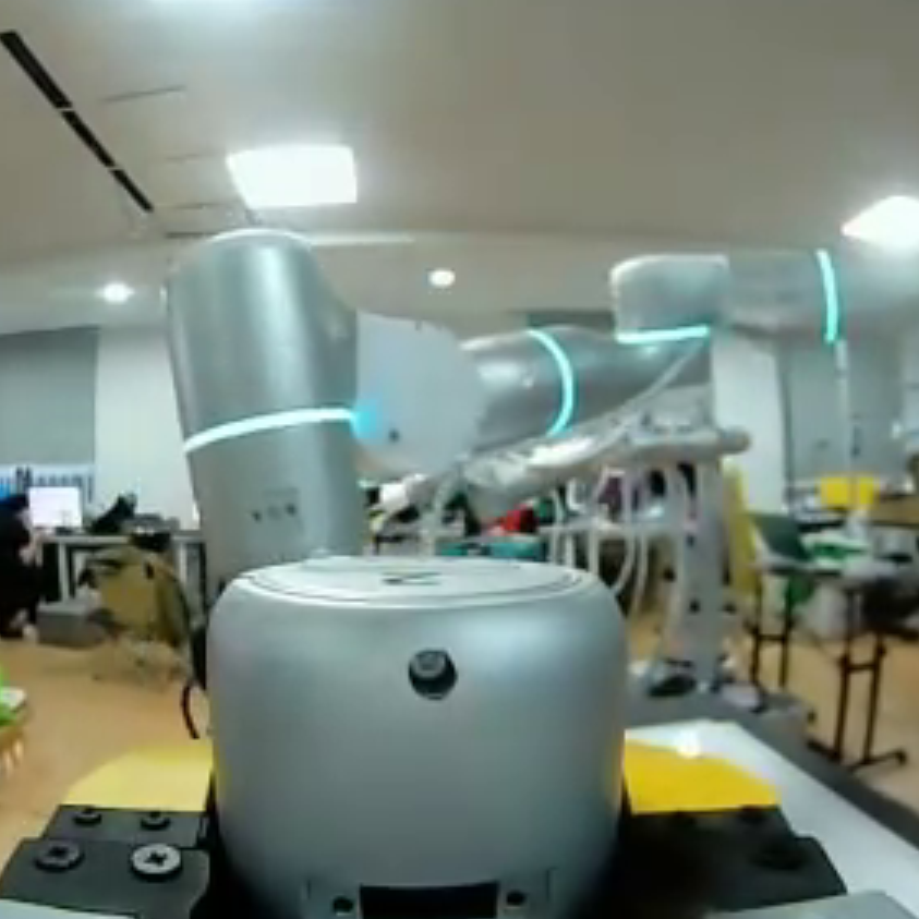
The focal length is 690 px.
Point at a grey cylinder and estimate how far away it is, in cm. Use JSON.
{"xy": [260, 328], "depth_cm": 35.8}
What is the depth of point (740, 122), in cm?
268.8
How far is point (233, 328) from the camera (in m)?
0.354
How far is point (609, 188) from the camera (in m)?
3.496
